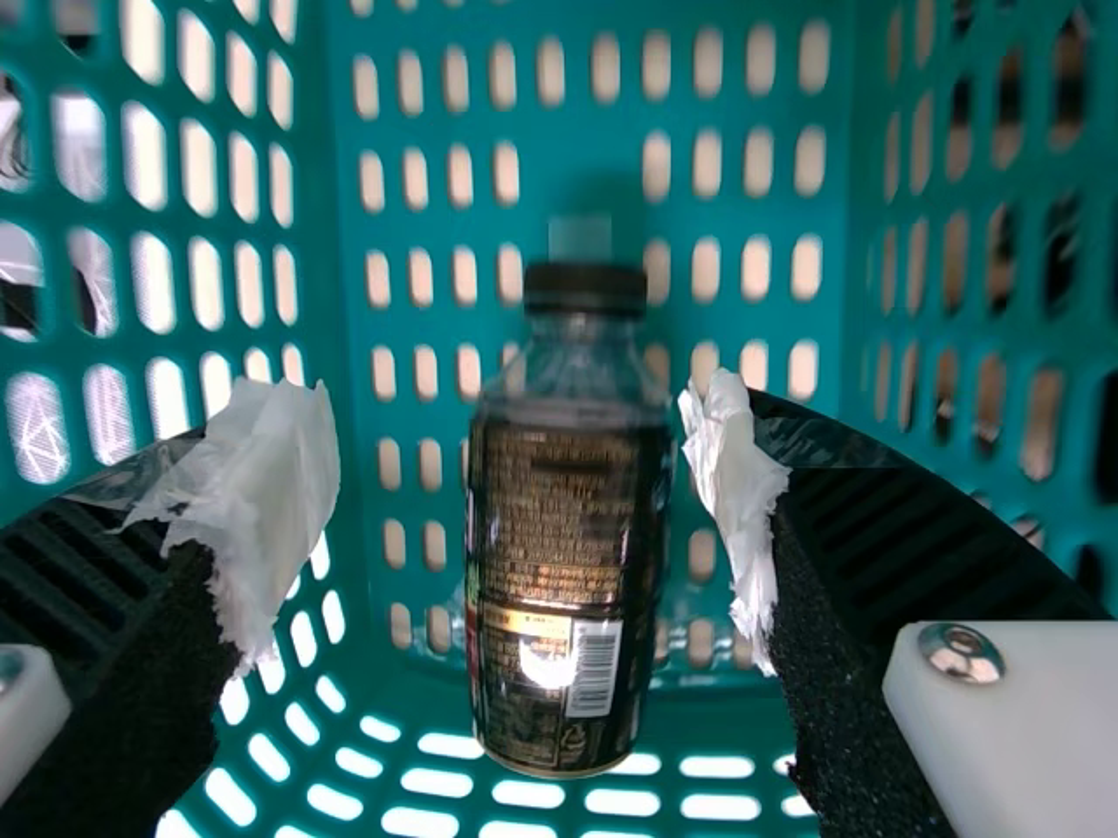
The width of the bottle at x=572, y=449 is 6cm.
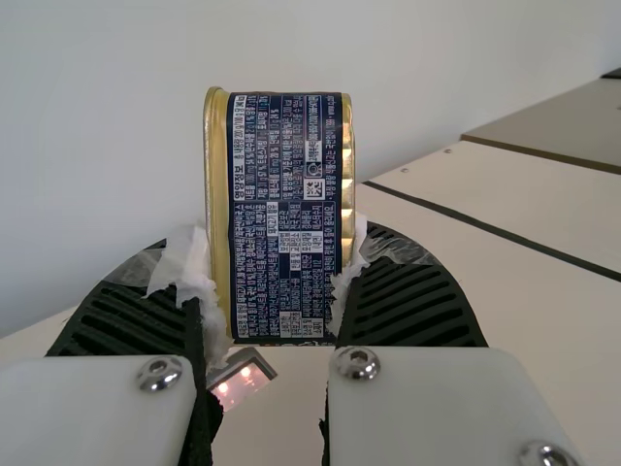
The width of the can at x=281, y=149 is 4cm.
